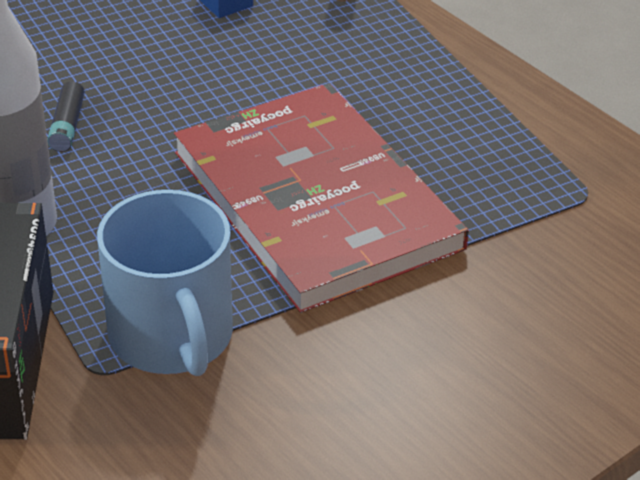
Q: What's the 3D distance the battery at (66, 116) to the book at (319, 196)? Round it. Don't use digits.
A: Twenty-one centimetres.
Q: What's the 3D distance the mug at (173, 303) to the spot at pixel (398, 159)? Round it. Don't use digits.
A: Twenty-five centimetres.
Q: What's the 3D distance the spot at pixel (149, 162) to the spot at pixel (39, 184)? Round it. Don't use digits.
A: Twelve centimetres.
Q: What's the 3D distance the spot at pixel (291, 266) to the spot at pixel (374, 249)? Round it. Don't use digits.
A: Six centimetres.
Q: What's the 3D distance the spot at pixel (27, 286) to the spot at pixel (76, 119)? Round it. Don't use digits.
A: Twenty-six centimetres.
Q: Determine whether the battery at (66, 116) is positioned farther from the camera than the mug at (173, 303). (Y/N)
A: Y.
